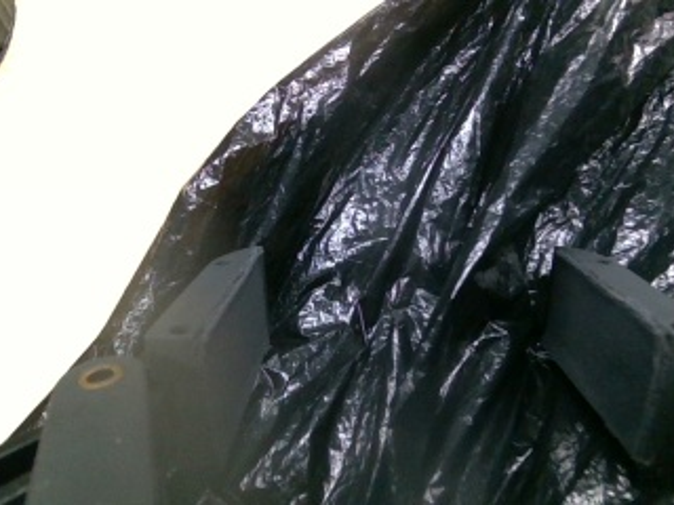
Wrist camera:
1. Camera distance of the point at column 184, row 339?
0.070 metres.
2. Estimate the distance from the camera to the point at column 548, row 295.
0.104 metres.
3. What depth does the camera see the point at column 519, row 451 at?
0.089 metres.
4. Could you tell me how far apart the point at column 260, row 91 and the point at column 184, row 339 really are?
0.105 metres.
